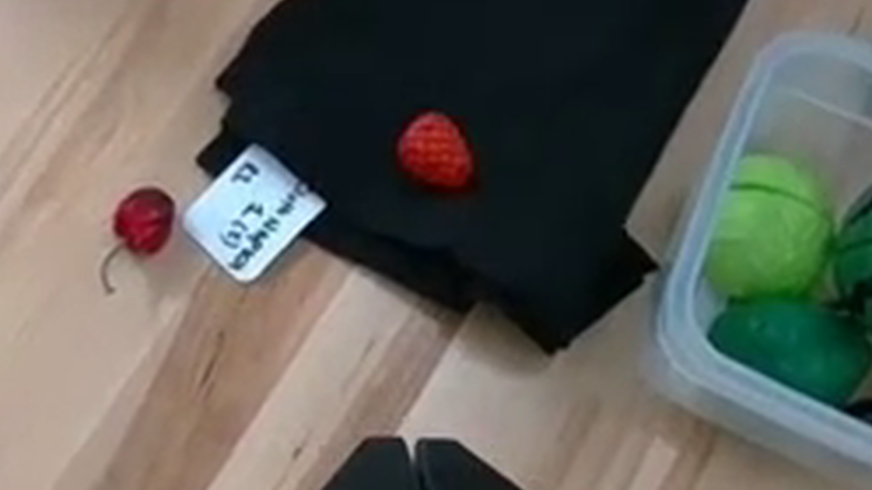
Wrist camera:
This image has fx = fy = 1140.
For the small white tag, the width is 4.3 cm.
